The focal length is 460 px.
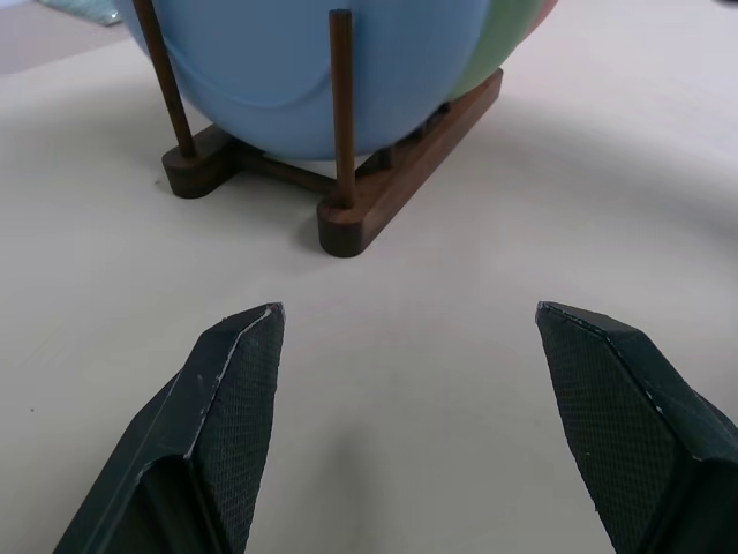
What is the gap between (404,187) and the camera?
0.734 feet

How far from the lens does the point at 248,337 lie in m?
0.080

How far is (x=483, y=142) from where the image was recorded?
279 millimetres

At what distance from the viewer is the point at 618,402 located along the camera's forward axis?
0.230ft

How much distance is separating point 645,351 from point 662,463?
0.057 feet

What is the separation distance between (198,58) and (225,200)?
2.61 inches

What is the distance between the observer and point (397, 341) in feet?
0.541

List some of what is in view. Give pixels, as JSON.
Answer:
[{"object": "blue plate", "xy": [313, 69]}]

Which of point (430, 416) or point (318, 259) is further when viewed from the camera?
point (318, 259)

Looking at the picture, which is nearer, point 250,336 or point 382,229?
point 250,336

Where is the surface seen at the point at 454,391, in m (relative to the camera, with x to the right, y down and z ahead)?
(0.027, 0.036, 0.146)

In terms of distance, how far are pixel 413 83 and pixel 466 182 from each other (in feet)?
0.297

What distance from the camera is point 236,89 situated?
192mm

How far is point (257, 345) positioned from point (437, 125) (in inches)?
8.18

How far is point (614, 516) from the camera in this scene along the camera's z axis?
0.237ft

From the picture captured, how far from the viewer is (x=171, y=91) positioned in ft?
0.674

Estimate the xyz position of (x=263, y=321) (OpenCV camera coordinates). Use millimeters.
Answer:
(-21, 8, 89)

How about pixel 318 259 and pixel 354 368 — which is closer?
pixel 354 368
